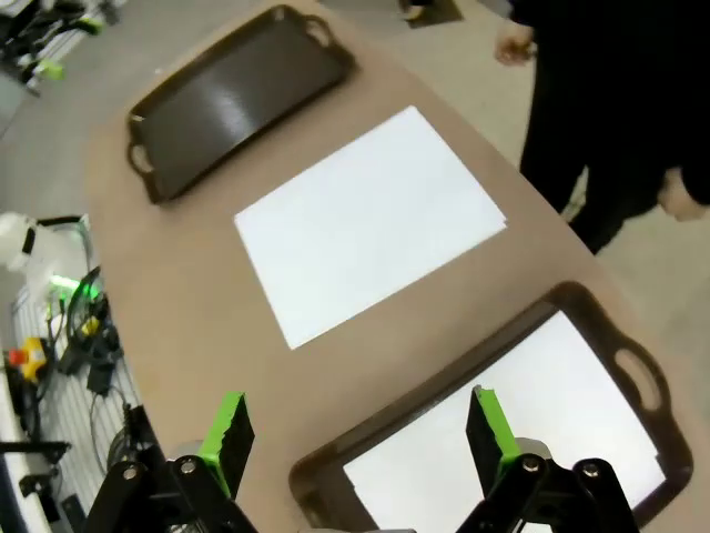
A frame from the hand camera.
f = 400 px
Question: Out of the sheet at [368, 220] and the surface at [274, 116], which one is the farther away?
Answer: the surface at [274, 116]

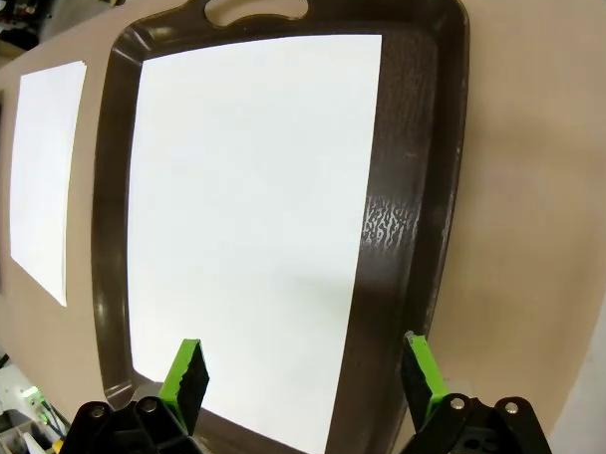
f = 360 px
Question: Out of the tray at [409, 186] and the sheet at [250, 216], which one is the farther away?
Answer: the sheet

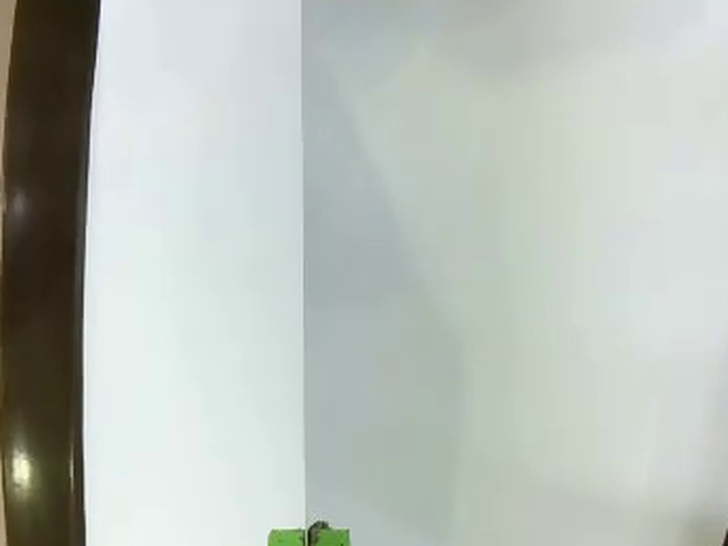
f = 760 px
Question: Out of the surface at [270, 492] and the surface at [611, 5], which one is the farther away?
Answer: the surface at [270, 492]

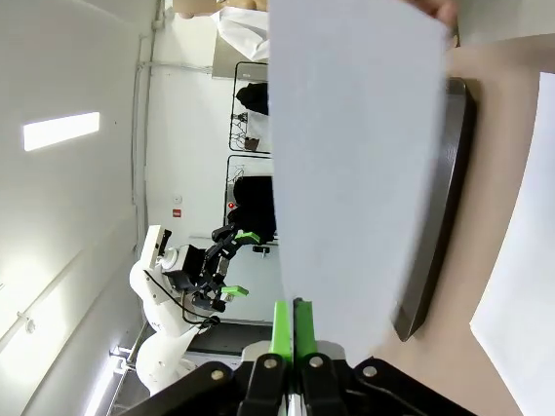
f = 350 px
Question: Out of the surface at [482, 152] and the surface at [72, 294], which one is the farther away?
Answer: the surface at [72, 294]

